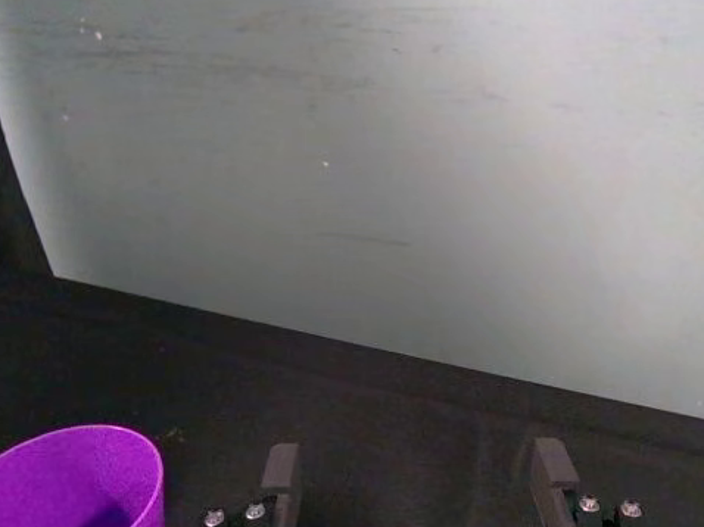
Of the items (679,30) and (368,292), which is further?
(368,292)

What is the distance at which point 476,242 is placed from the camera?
672mm

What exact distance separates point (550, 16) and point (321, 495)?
1.598 feet

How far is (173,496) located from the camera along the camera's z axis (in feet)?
1.008

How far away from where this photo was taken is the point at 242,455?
1.073ft

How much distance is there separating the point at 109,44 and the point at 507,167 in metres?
0.540

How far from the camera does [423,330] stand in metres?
0.747

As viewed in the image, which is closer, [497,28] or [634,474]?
[634,474]

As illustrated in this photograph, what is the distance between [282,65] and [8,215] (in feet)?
1.459

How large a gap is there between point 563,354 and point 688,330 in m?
0.139

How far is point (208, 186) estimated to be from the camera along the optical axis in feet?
2.587

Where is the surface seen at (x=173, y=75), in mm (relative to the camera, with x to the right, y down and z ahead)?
(-229, -241, 745)

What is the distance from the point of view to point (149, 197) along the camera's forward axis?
837mm

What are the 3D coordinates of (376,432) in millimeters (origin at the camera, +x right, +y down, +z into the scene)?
(14, 98, 339)

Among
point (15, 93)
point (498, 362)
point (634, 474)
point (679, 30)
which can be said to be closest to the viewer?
point (634, 474)

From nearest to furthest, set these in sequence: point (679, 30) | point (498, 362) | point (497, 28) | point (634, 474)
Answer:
point (634, 474) → point (679, 30) → point (497, 28) → point (498, 362)

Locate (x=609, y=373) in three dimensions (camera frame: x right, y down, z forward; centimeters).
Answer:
(30.5, 13.0, 67.6)

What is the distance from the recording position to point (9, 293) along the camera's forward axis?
19.30 inches

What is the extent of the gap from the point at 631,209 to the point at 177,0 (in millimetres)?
579

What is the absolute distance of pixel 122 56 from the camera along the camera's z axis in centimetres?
76.4

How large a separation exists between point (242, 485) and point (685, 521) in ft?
0.733

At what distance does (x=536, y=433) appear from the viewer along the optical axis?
33.2 cm

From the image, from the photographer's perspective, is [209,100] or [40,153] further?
[40,153]
